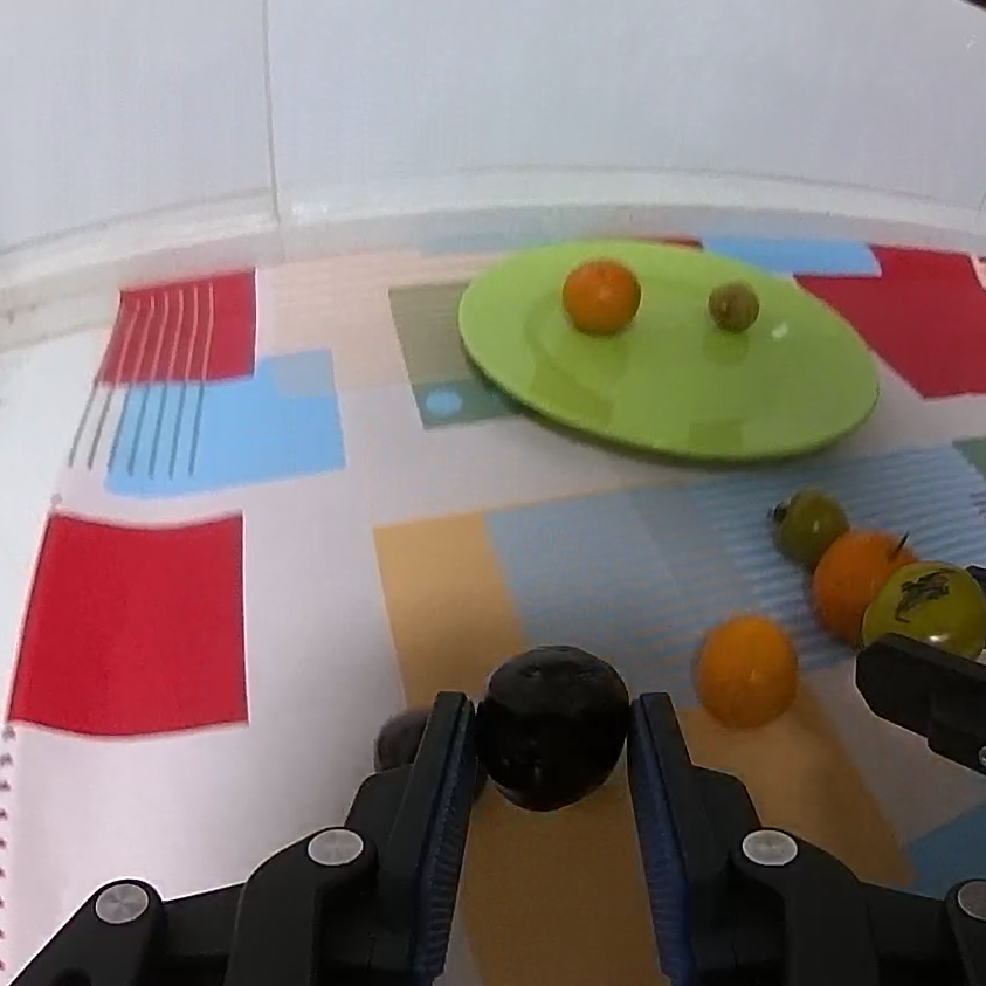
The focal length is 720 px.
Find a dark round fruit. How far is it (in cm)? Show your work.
Position in the image: (556, 710)
Opposite edges: (483, 700), (619, 755)
Size in pixels = √((619 − 483)² + (755 − 700)²) = 147 px
True size ≈ 2.4 cm
Distance from the camera = focal length × true size ÷ size in pixels = 720 × 2.4 ÷ 147 = 11.8 cm
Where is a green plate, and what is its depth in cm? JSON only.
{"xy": [673, 383], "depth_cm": 34.6}
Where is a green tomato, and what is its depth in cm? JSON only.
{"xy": [939, 605], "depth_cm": 13.8}
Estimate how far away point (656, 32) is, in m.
0.37
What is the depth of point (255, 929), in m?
0.06
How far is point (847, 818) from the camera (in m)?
0.19
